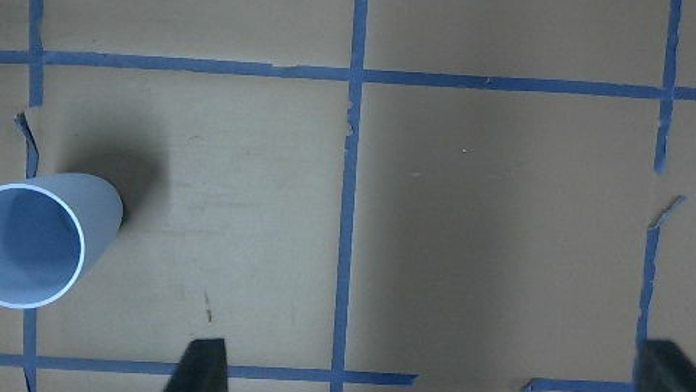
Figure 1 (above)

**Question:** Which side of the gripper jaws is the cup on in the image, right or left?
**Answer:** Left.

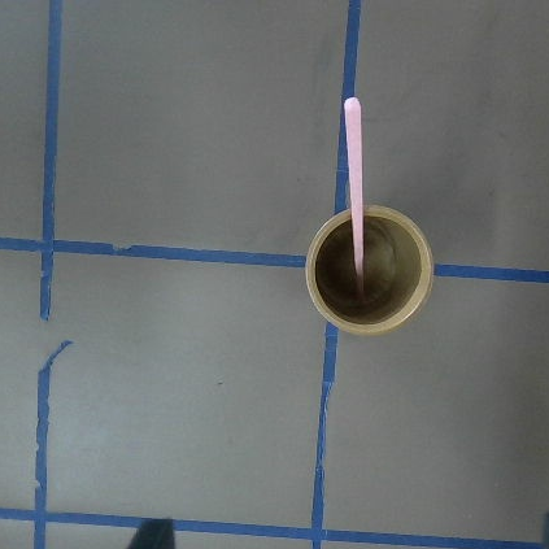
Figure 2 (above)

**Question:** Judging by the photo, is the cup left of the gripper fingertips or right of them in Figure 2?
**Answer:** Right.

